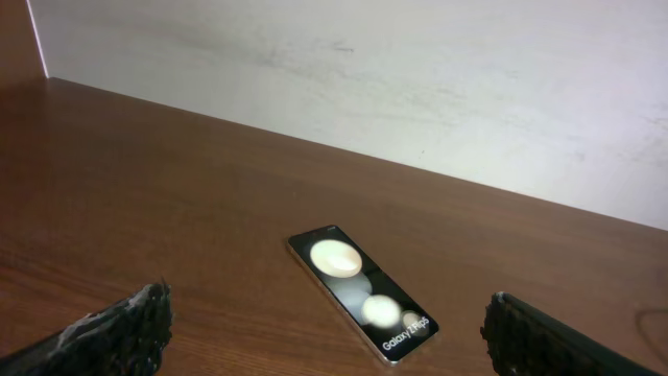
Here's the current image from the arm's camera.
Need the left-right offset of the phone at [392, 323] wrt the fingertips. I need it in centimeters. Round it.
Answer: 5 centimeters right to line up with the phone at [392, 323].
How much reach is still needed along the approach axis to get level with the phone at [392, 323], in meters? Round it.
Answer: 0.15 meters more.
